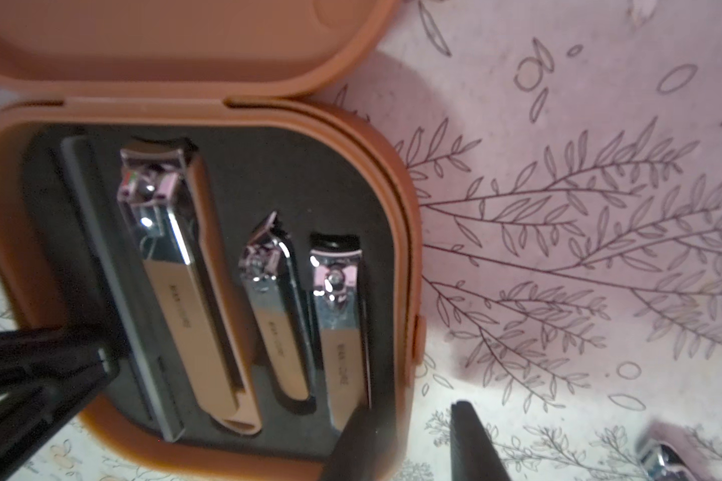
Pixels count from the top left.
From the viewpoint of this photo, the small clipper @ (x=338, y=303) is 8 centimeters away.
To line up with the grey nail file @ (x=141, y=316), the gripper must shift left.
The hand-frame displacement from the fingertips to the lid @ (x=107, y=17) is 7 centimeters to the left, 9 centimeters up and 2 centimeters forward.
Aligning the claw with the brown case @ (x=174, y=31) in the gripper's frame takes 5 centimeters to the left and 9 centimeters up.
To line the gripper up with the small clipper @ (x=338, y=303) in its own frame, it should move 2 centimeters to the left and 4 centimeters up.
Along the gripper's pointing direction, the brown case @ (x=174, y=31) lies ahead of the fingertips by 2 centimeters.
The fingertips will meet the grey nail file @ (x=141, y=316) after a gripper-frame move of 8 centimeters to the left, 3 centimeters up and 1 centimeter forward.
